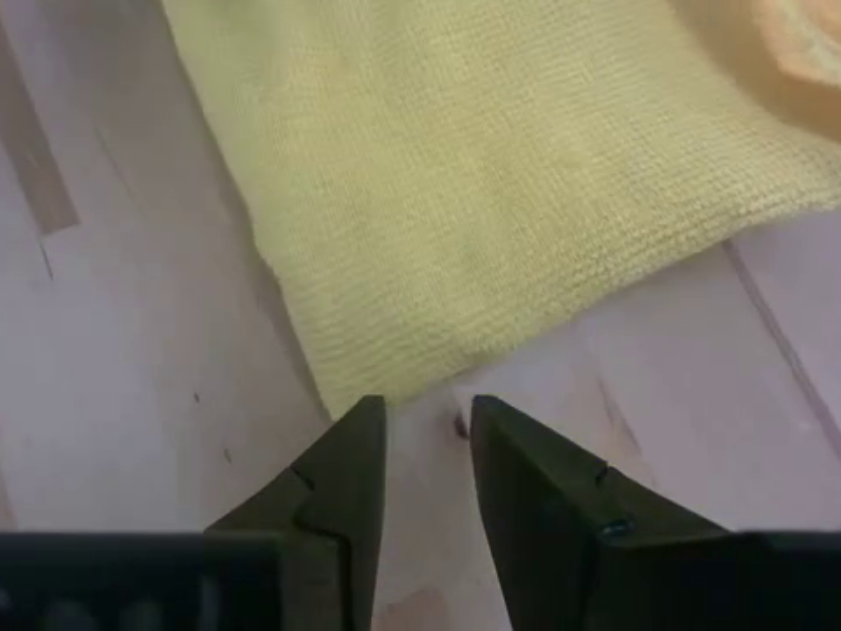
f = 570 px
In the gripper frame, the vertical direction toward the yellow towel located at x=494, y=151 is up.
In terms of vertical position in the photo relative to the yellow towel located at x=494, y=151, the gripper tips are further down.
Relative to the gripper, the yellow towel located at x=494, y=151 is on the right.
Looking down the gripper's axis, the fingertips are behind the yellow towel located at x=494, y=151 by 2.9 cm.
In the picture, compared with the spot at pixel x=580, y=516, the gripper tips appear higher.
